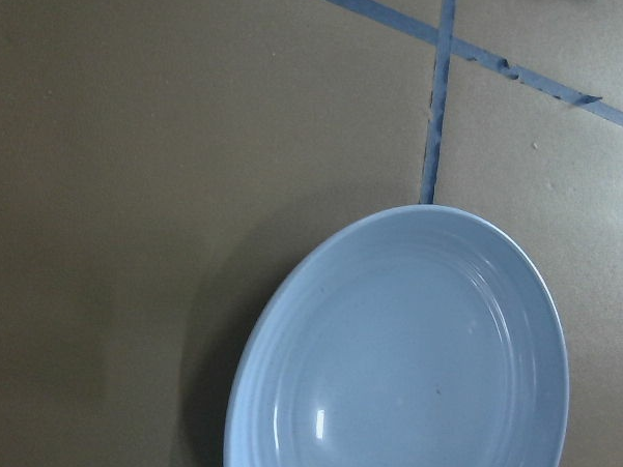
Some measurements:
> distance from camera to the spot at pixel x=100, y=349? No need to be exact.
7in.
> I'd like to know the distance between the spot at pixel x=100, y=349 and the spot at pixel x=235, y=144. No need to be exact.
4in.
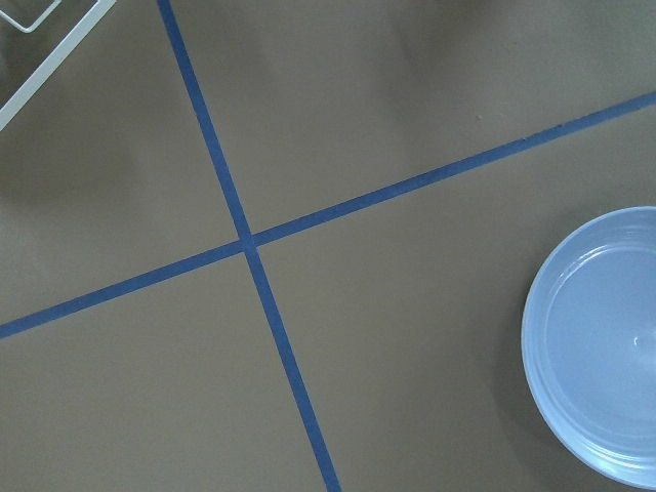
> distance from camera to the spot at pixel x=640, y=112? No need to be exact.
15in.
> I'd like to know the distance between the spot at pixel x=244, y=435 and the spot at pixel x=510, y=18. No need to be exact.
15in.
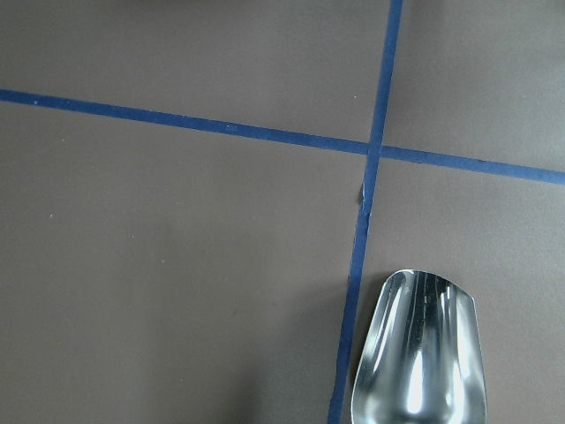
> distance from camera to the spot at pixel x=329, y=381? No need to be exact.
13in.
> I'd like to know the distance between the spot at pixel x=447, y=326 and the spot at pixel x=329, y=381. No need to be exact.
4in.
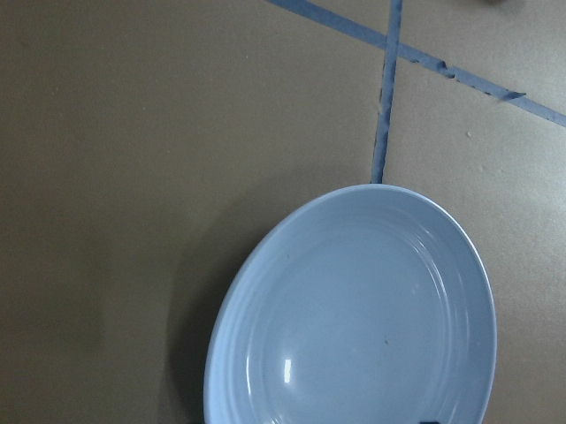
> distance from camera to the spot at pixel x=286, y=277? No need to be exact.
10in.
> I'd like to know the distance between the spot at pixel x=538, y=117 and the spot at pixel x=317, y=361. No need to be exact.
12in.
